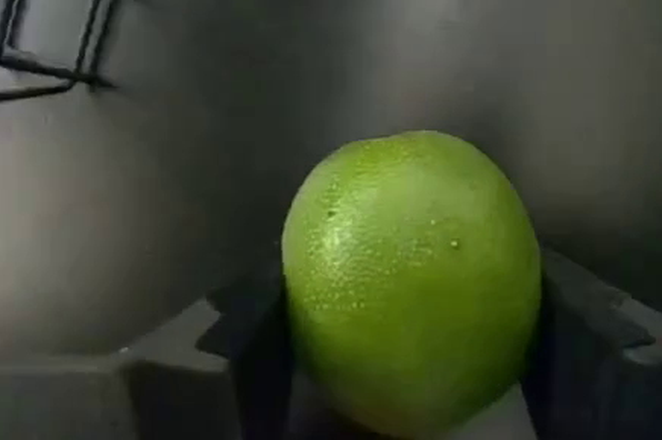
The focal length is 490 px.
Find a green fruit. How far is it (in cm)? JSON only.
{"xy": [410, 255], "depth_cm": 7.4}
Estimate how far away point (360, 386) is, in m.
0.077
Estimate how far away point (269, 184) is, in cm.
12.2
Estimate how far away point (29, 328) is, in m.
0.135
